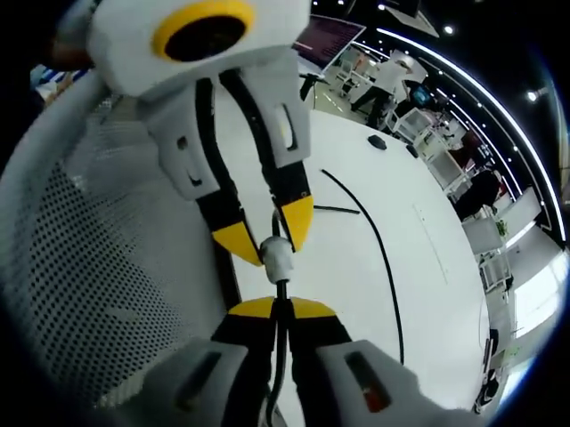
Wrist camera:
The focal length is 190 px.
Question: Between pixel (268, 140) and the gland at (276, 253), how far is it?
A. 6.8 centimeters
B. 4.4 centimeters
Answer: A.

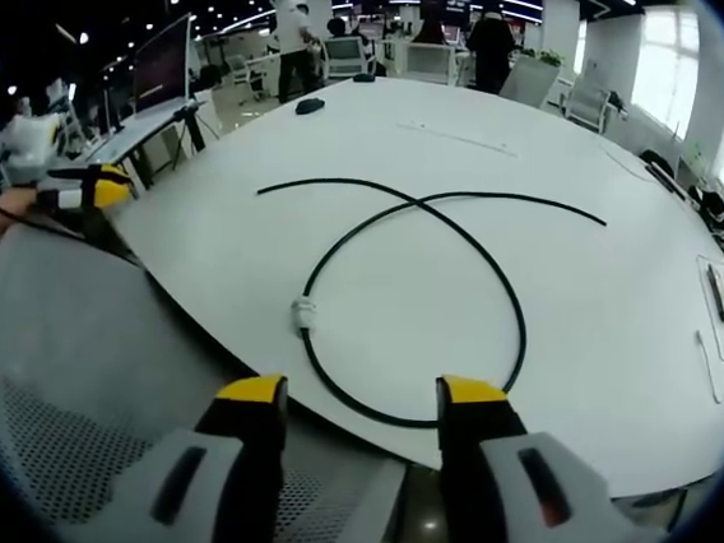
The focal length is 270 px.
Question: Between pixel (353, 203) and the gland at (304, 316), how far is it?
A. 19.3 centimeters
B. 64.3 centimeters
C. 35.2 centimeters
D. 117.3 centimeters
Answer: A.

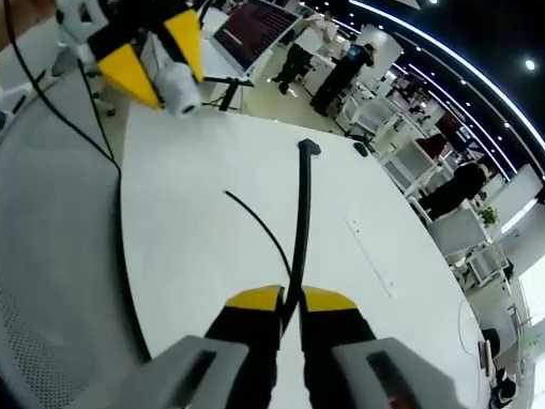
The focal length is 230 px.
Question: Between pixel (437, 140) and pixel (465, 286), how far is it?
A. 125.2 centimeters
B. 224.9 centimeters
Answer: B.

